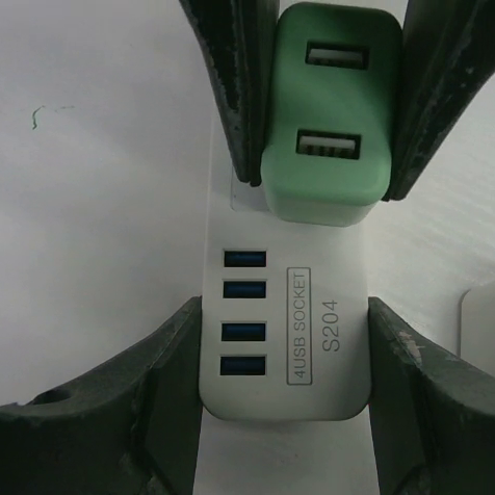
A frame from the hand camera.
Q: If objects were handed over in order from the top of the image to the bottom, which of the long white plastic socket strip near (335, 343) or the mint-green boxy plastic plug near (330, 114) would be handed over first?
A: the mint-green boxy plastic plug
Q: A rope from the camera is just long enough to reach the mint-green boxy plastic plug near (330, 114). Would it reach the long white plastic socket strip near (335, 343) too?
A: no
